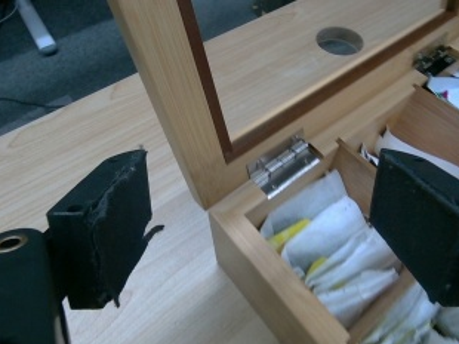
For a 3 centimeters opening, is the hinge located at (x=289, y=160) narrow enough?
yes
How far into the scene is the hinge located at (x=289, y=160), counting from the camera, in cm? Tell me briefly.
Maybe 17 centimeters.
